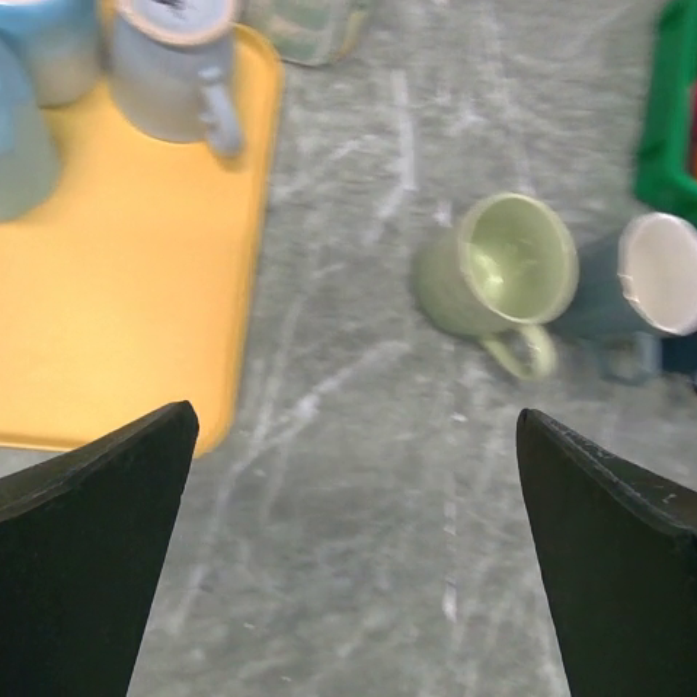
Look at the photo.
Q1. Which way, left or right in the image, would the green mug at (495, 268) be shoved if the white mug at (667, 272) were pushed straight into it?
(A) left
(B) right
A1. A

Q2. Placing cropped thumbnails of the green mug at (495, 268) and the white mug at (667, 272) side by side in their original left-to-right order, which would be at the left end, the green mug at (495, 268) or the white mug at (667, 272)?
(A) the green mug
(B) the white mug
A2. A

